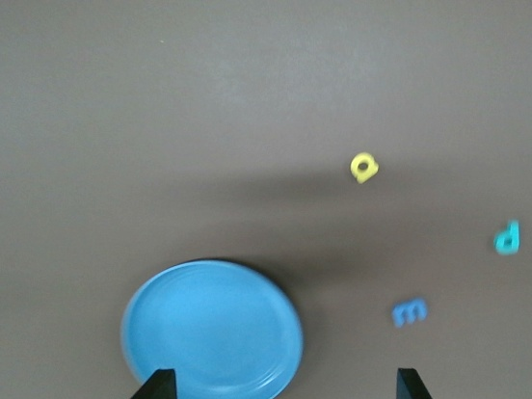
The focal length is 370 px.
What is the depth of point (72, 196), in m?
0.39
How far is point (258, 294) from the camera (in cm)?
42.2
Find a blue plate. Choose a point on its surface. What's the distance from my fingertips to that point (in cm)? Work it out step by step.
Where the fingertips would meet: pixel (288, 376), depth: about 16.4 cm
Blue plate: pixel (210, 320), depth: about 43.1 cm
Forward = object depth - fingertip depth = 43.1 - 16.4 = 26.7 cm
Right of the fingertips: about -10.6 cm
Down from the fingertips: about 3.6 cm
Total distance = sqrt(forward^2 + right^2 + down^2) = sqrt(26.7^2 + (-10.6)^2 + 3.6^2) = 29.0 cm
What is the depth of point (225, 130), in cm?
37.5
